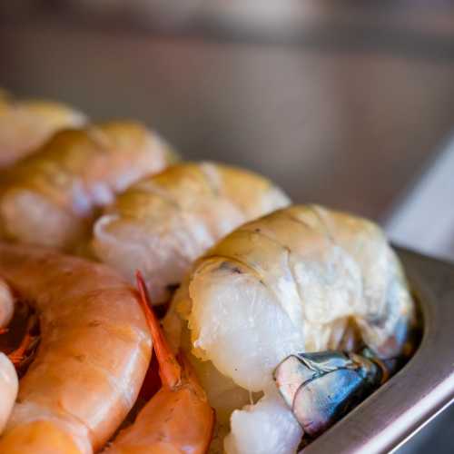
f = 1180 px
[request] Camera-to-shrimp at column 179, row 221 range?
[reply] About 35.1 cm from the camera.
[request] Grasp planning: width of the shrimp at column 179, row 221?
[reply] roughly 2.7 cm
